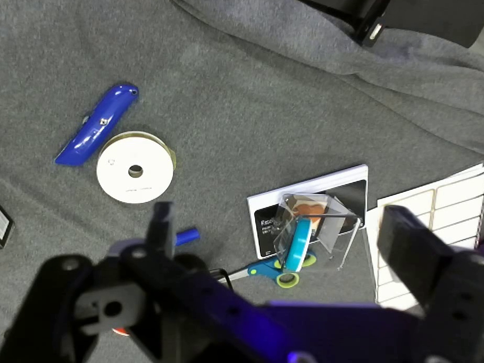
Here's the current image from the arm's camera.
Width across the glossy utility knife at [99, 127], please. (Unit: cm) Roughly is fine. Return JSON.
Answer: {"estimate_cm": 3}
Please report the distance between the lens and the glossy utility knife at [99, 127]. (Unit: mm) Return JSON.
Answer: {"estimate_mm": 486}
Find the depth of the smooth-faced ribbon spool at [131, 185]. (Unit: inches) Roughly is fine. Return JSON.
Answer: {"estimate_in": 21}
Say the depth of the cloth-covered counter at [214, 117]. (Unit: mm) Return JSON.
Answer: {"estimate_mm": 526}
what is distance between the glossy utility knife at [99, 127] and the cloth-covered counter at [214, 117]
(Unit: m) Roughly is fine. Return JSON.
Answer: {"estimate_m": 0.15}
